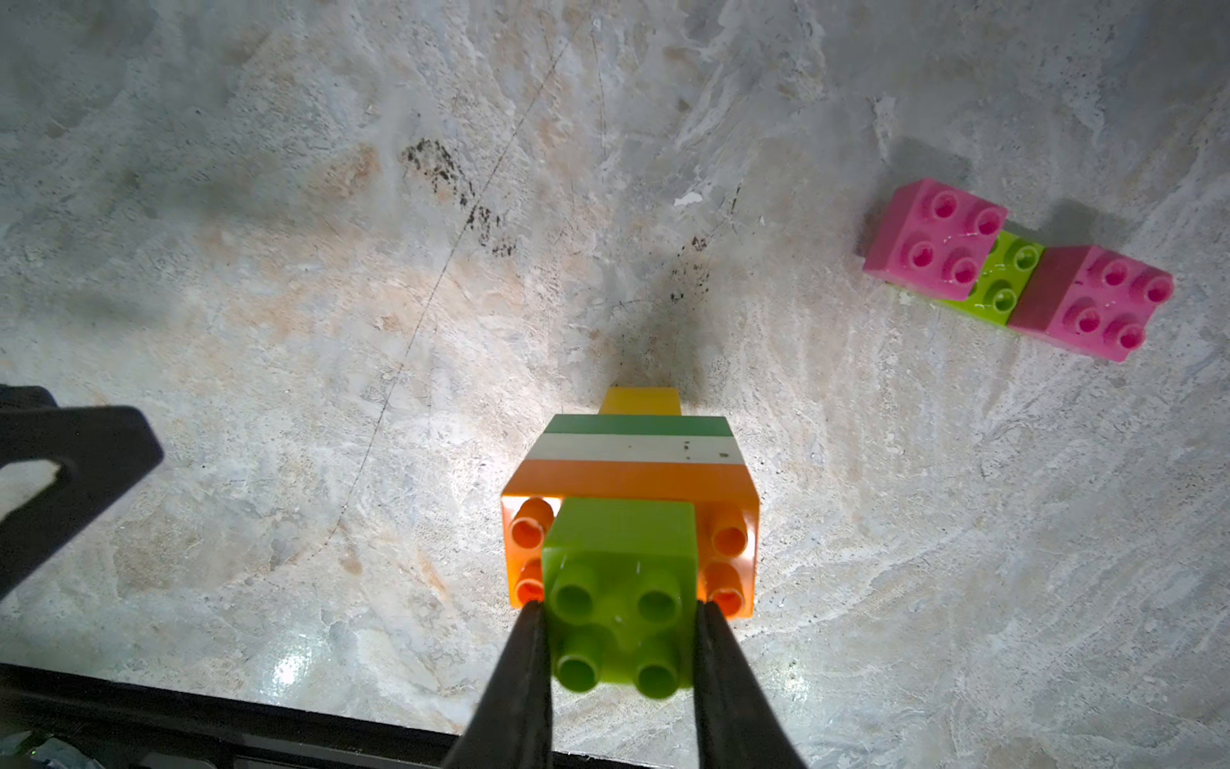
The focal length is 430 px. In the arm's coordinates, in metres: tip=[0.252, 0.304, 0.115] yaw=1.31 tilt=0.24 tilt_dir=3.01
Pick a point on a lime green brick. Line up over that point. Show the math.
Lime green brick: pixel (622, 552)
Going straight down, the gripper lands at: (628, 626)
Offset right in the image ~ -0.001 m
Offset up in the image ~ 0.022 m
Image right, in the arm's axes = (cos(yaw), sin(yaw)) = (cos(1.31), sin(1.31)) = (0.258, 0.966)
Image up, in the arm's axes = (-sin(yaw), cos(yaw)) = (-0.966, 0.258)
Move = offset right * image right + offset up * image up = -0.001 * (0.258, 0.966) + 0.022 * (-0.966, 0.258) = (-0.022, 0.005) m
New position = tip + move = (0.252, 0.304) + (-0.022, 0.005) = (0.230, 0.309) m
Distance to move = sqrt((-0.022)**2 + 0.005**2) = 0.023 m
Already lined up (within 0.02 m)? 0.023 >= 0.02, so no
